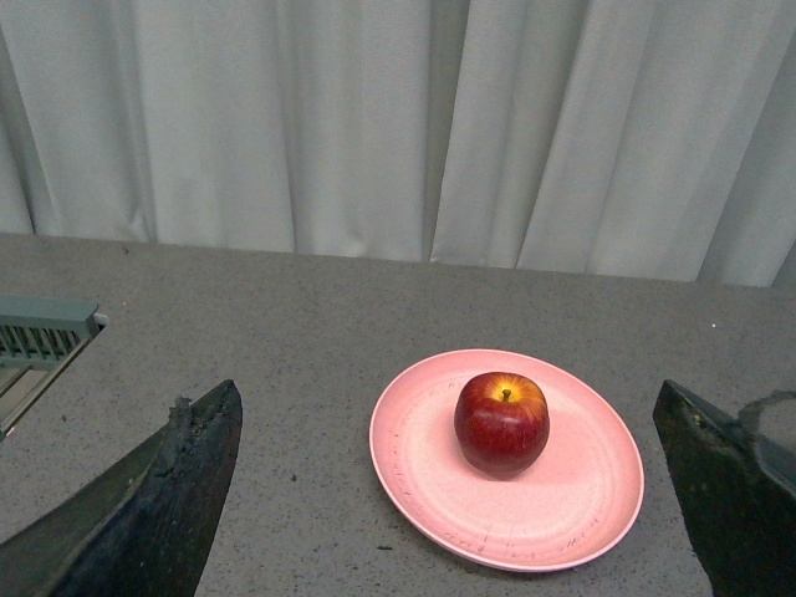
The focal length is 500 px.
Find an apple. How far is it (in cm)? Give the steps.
Location: (501, 417)
Edges: (501, 372), (501, 478)
Span in the image = 478 - 372 = 106 px
Real span ~ 8.4 cm
Distance = focal length * real span / span in the image = 500 * 8.4 / 106 = 39.6 cm
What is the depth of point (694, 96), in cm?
58.5
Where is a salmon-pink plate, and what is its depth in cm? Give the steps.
Location: (560, 515)
Edges: (381, 398), (632, 523)
Span in the image = sqrt((632 - 381)**2 + (523 - 398)**2) = 280 px
Real span ~ 22.2 cm
Distance = focal length * real span / span in the image = 500 * 22.2 / 280 = 39.6 cm
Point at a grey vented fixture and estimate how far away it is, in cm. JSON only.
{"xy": [45, 332], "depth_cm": 60.0}
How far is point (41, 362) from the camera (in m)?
0.62
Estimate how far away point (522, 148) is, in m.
0.64
